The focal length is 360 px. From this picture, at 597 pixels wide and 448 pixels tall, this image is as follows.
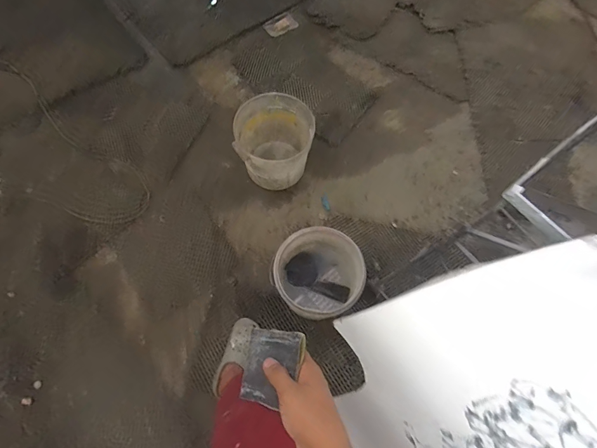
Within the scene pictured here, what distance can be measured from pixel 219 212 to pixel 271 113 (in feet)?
1.548

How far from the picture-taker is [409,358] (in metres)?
0.583

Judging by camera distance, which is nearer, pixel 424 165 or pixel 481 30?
pixel 424 165

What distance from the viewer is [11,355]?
1.314m

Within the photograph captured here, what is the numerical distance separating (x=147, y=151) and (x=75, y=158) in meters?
0.295

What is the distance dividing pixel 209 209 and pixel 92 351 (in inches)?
27.26

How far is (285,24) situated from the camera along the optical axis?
190.8 cm

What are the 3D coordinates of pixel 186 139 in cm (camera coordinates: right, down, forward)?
(-51.8, -38.8, 168.1)

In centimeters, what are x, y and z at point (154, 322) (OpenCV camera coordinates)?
(-55.9, 38.3, 141.3)

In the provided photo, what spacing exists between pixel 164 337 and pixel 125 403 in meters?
0.251

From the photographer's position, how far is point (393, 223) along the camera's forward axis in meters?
1.563

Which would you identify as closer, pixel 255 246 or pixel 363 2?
pixel 255 246

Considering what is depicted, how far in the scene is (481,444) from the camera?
0.491 metres

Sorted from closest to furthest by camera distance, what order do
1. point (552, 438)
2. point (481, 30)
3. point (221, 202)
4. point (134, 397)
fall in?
point (552, 438)
point (134, 397)
point (221, 202)
point (481, 30)

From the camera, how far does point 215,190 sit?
158.5 cm

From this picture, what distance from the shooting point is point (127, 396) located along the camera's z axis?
1313 mm

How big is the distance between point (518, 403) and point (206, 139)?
4.986 ft

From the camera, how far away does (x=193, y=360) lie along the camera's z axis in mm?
1363

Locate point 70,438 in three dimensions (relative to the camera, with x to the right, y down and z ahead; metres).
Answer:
(-0.788, 0.739, 1.257)

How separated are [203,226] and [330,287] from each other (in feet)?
1.965

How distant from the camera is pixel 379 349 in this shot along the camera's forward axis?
24.81 inches

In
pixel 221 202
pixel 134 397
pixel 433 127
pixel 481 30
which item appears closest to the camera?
pixel 134 397
